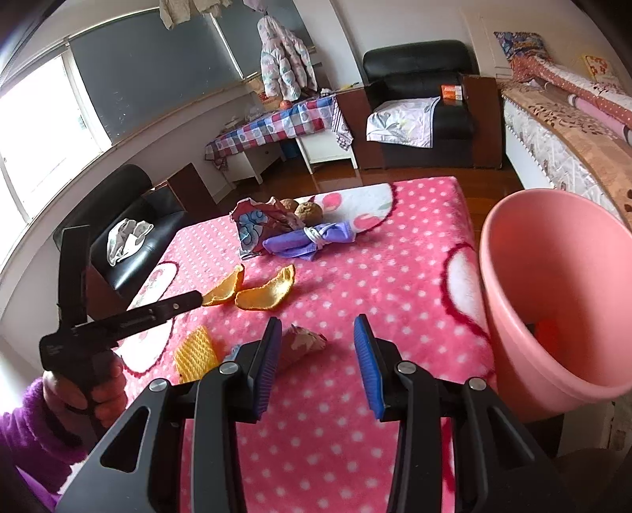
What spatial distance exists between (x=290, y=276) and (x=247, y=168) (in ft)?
6.367

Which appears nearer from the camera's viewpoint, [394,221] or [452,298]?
[452,298]

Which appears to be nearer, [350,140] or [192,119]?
[350,140]

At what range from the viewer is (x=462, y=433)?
0.052m

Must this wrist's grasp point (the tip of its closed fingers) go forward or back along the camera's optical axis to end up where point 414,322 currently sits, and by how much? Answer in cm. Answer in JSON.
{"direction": "forward", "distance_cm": 4.4}

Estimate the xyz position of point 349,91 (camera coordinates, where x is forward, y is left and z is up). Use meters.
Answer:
(1.100, -0.177, 0.928)

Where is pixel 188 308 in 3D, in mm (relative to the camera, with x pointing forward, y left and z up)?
(213, 127, -47)

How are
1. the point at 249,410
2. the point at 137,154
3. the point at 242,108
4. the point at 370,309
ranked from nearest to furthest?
1. the point at 249,410
2. the point at 370,309
3. the point at 137,154
4. the point at 242,108

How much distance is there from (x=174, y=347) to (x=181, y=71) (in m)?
2.363

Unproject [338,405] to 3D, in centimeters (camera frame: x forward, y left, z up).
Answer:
(14.8, -1.5, -10.2)

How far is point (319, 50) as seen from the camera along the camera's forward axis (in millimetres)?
1404

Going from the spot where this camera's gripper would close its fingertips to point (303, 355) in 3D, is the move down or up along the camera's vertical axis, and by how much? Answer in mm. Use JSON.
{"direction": "down", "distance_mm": 38}

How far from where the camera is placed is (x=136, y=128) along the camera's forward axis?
1242 millimetres

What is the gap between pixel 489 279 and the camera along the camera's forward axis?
13.5 cm

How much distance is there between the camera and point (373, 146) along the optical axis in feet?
4.252

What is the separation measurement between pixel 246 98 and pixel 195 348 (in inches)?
103.96

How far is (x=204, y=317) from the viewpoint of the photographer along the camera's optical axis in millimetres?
263

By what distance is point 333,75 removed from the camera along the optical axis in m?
1.545

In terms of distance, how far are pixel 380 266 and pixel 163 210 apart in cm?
138.1

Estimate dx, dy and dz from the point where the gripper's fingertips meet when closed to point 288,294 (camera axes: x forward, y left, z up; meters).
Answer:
(0.116, 0.030, 0.001)

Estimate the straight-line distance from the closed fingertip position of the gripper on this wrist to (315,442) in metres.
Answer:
0.088

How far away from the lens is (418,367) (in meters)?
0.075

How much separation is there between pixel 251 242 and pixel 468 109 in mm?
1280

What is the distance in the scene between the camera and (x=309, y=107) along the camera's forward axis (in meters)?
1.296

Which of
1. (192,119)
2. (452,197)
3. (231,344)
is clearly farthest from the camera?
(192,119)

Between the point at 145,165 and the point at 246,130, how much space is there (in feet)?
2.699

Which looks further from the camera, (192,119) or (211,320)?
(192,119)
